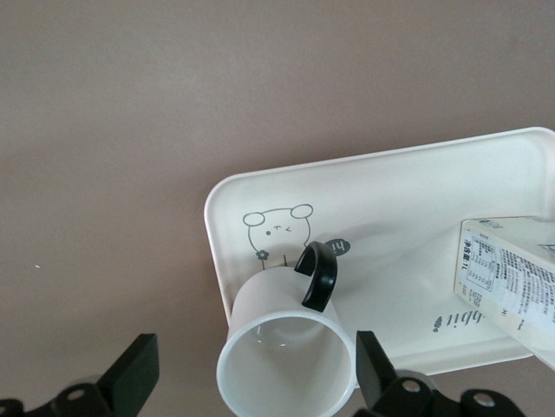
Suppose the right side of the image were blacked out. Would the part of the cream tray @ x=391, y=187 be hidden?
Answer: yes
Counting pixel columns from the left edge, does the cream tray @ x=391, y=187 come after the middle column?
Answer: yes
